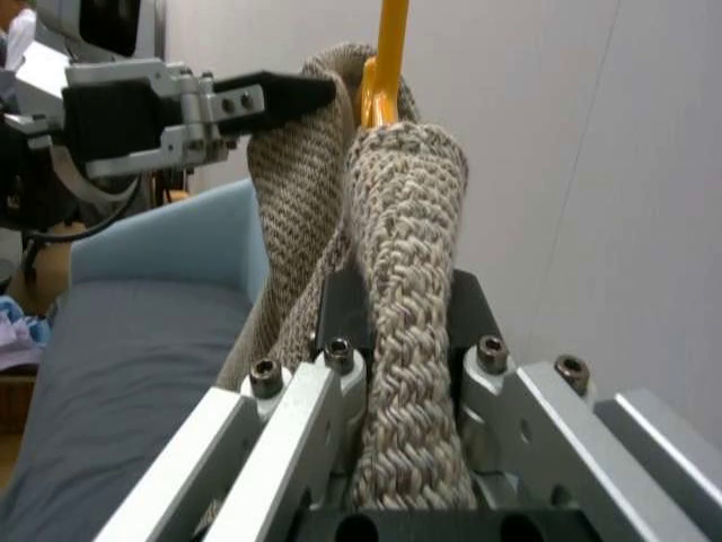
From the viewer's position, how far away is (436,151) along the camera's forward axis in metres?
0.124

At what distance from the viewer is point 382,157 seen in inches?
4.92

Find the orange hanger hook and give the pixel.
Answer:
(389, 51)
